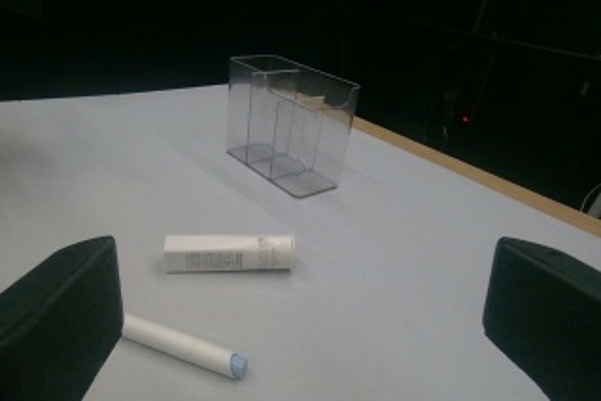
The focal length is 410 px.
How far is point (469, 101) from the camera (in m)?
2.10
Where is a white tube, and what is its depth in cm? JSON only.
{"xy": [195, 252], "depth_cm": 27.3}
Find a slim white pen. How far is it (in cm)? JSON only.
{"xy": [182, 345], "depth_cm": 21.6}
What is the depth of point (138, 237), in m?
0.31
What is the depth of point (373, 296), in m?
0.28
